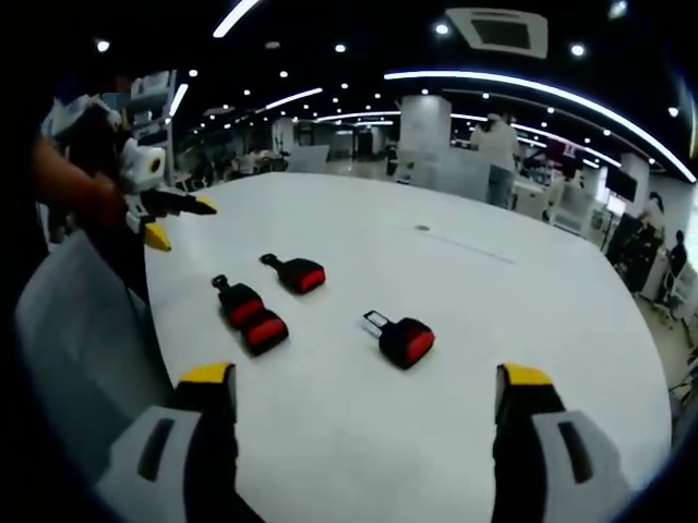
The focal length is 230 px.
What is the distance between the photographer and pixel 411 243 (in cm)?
49.7

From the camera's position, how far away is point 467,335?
26.1 centimetres

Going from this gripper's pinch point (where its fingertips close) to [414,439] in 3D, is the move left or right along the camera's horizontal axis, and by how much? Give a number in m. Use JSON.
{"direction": "right", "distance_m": 0.046}

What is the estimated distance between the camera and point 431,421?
167 mm

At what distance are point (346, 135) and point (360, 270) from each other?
6082mm

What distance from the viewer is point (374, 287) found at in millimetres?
350

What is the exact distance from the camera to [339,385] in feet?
0.666

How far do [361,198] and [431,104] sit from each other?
4.744m

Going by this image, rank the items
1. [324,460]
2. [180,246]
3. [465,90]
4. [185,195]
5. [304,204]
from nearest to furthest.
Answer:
1. [324,460]
2. [185,195]
3. [180,246]
4. [304,204]
5. [465,90]

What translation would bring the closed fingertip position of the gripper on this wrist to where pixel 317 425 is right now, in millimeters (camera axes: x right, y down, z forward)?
(-37, 73, 39)

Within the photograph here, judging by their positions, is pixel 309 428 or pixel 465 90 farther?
pixel 465 90

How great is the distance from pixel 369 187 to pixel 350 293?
820 mm

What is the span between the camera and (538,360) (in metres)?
0.211

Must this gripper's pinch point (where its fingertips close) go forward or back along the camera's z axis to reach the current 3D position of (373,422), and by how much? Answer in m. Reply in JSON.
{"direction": "forward", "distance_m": 0.044}

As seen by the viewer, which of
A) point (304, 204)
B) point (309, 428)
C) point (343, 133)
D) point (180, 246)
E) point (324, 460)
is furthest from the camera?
point (343, 133)

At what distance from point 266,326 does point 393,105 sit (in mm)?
6059

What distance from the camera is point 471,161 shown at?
3.348ft

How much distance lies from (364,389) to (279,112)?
6.555 m

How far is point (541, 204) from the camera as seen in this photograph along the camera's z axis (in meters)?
1.917

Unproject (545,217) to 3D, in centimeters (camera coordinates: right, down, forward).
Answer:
(215.9, -58.7, 192.9)

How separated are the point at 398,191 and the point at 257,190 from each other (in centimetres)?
69.3

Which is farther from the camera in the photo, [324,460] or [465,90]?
[465,90]

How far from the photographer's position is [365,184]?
44.02 inches

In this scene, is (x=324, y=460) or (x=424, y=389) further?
(x=424, y=389)

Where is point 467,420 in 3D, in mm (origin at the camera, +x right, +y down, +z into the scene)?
(103, 140, 162)

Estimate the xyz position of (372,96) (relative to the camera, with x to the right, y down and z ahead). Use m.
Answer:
(0.395, -4.203, 4.481)

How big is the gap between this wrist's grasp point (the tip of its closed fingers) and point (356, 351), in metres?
0.120
